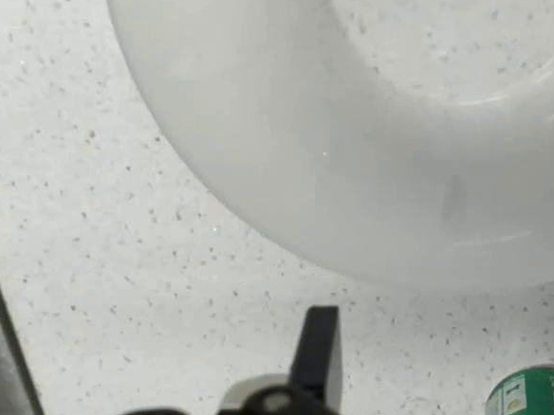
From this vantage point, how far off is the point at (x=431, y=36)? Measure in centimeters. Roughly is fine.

approx. 28 cm

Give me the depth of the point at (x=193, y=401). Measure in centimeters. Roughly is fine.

approx. 37 cm

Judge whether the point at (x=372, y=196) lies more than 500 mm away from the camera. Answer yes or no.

no

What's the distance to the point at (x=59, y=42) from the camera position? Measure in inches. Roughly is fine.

approx. 13 in

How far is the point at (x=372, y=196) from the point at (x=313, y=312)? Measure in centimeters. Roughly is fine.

approx. 11 cm

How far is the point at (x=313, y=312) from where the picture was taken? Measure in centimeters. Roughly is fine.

approx. 15 cm

